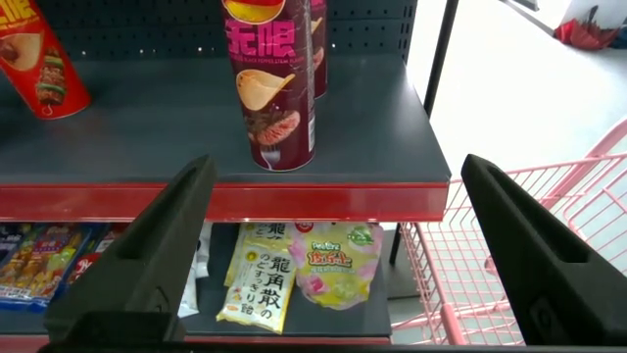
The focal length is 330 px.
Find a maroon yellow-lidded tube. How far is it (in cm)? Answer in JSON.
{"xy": [35, 64], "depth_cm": 36.9}
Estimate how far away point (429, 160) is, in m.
0.321
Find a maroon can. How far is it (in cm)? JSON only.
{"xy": [268, 24], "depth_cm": 22.2}
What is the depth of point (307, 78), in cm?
26.0
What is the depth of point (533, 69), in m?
2.478
